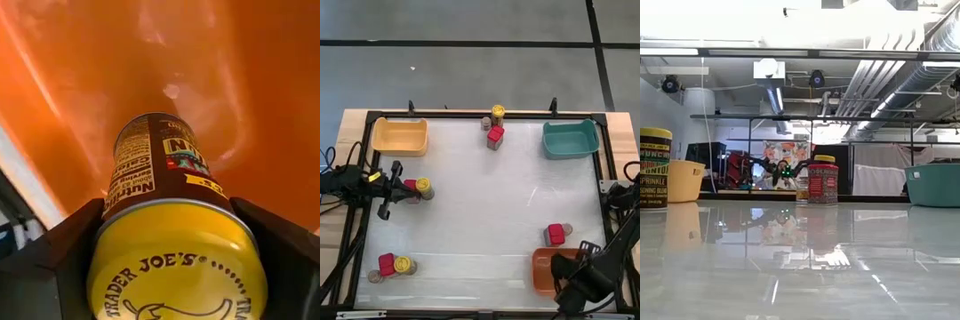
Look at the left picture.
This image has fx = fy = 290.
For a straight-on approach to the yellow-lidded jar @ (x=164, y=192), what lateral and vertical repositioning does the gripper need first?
0.4 centimetres left; 2.0 centimetres up
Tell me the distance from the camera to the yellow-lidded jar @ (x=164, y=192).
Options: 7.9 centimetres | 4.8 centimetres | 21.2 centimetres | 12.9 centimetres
7.9 centimetres
